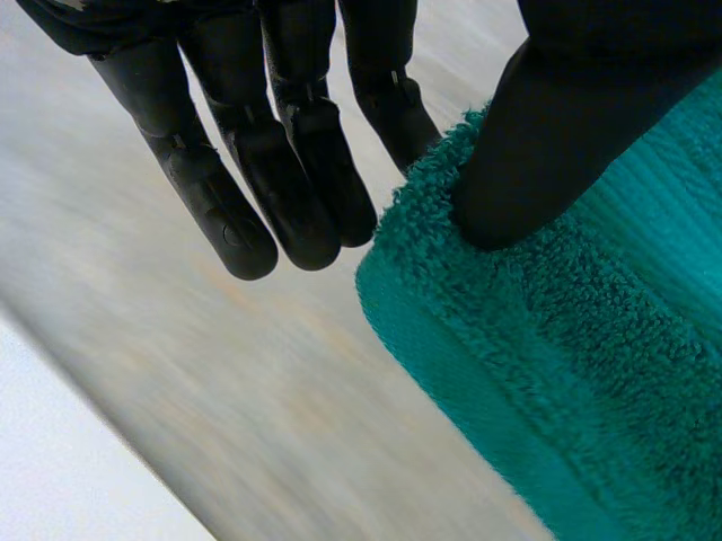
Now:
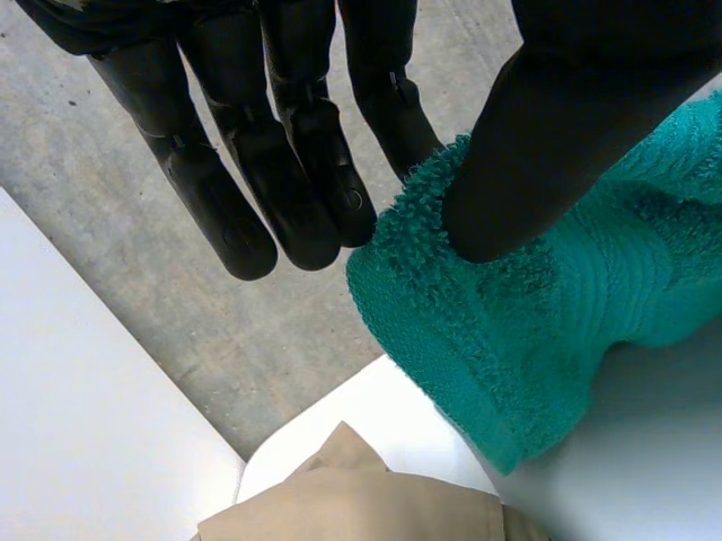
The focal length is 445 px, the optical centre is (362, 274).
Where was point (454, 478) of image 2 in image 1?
out of view
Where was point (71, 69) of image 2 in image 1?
[227, 372]
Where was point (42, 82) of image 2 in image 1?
[204, 391]
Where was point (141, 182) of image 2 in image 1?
[303, 464]
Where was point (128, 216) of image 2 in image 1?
[296, 504]
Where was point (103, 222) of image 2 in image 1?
[273, 515]
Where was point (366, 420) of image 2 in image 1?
out of view
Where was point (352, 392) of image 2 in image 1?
out of view
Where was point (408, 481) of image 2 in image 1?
out of view
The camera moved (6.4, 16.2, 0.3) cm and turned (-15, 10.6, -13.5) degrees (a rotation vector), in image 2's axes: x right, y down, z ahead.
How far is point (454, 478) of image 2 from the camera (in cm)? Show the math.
In image 1: out of view, so can't triangulate
Depth ≈ 31.4 cm
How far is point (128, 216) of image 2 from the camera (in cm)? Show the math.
In image 1: (296, 504)
Lens distortion: small
With the camera's turn undone = (296, 504) rotated by (15, -10.6, 13.5) degrees = (181, 350)
Parallax in y = 350 − 216 = 134 px
Pixels from centre = 350 − 274 = 76 px
Depth = (focal length × move down − pixels from centre × move ahead) / parallax = (445 × 16.2 − 76 × 0.3) / 134 = (7209 − 22.8) / 134 = 7186.2 / 134 = 53.6 cm
